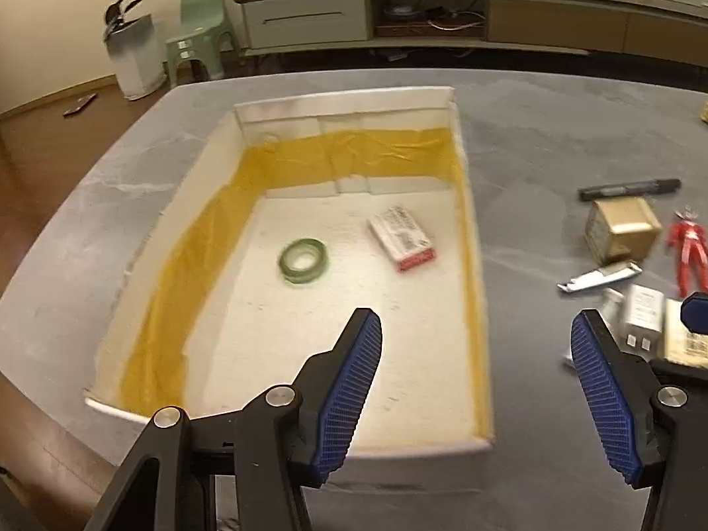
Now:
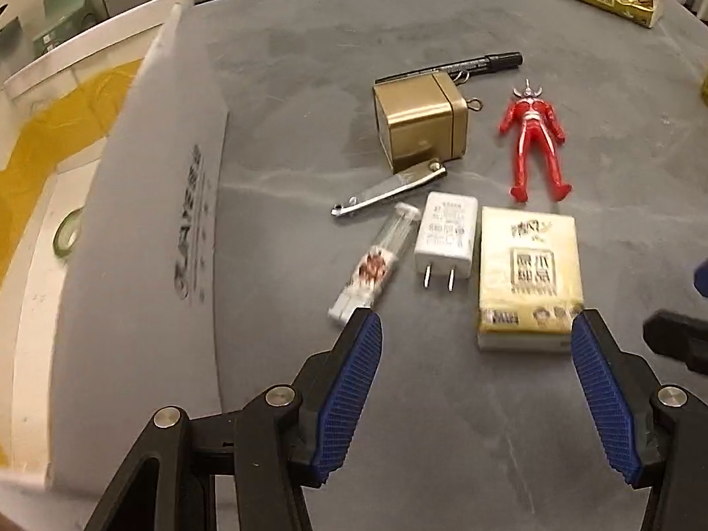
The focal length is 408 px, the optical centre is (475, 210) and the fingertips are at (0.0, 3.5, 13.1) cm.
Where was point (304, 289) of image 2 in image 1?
[539, 341]
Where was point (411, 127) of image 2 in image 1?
[625, 237]
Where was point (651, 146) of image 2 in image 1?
out of view
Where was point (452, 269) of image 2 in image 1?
[645, 336]
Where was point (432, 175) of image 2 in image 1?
[632, 272]
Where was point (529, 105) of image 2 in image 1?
[689, 227]
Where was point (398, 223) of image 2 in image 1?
[608, 302]
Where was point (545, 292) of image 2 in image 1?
[704, 356]
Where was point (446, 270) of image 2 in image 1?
[641, 337]
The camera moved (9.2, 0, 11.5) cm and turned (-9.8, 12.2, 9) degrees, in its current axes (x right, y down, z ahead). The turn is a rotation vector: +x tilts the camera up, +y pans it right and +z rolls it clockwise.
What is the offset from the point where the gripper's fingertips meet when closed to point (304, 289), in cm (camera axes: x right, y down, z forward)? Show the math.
In image 1: (539, 341)
Lens distortion: too large to triangulate
Depth ≈ 21.3 cm
Right of the camera ≈ -9.7 cm
Down from the camera ≈ 4.5 cm
From the fingertips = (right, down, depth) - fingertips = (-9.7, 4.5, 21.3) - (0.0, 3.5, 13.1) = (-9.7, 1.0, 8.2) cm
Between the fingers? no
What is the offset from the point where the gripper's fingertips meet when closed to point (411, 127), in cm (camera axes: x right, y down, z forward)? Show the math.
In image 1: (625, 237)
Lens distortion: too large to triangulate
Depth ≈ 24.4 cm
Right of the camera ≈ -3.9 cm
Down from the camera ≈ -5.1 cm
From the fingertips = (right, down, depth) - fingertips = (-3.9, -5.1, 24.4) - (0.0, 3.5, 13.1) = (-3.9, -8.6, 11.3) cm
Between the fingers? no
